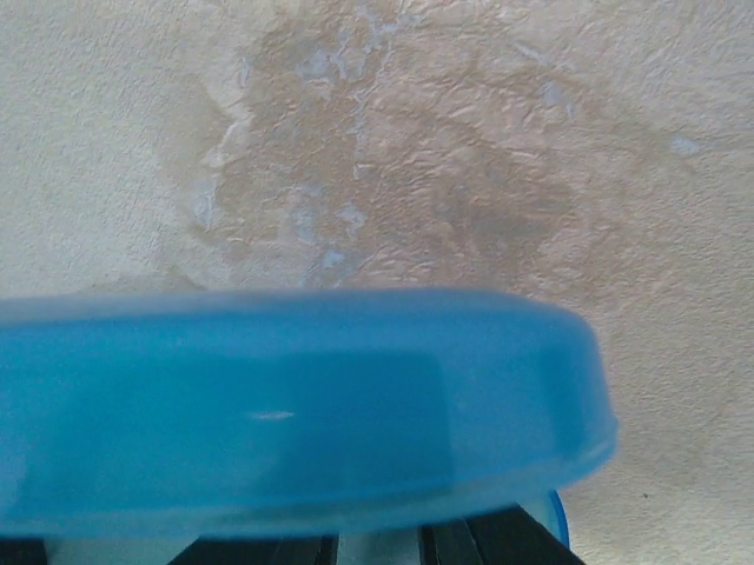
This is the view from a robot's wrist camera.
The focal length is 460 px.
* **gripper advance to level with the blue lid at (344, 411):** 0.005 m
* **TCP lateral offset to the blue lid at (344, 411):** 0.008 m to the left
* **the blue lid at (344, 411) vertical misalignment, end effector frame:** 0.003 m up
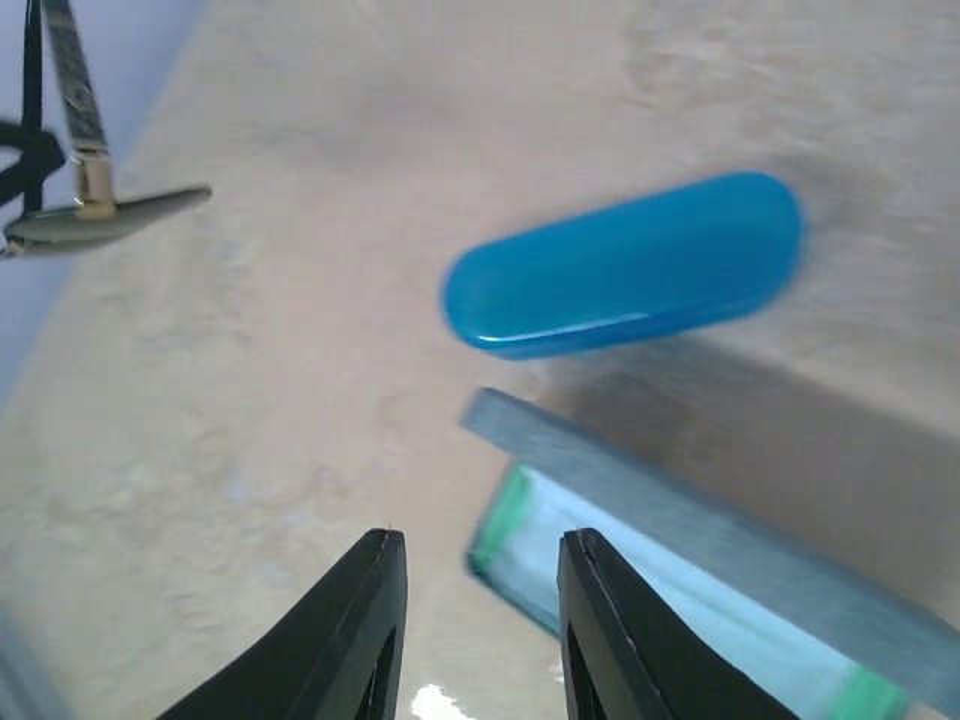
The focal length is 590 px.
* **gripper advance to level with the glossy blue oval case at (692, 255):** 0.157 m
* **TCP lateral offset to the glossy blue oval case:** 0.082 m to the right
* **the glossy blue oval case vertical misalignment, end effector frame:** 0.006 m up
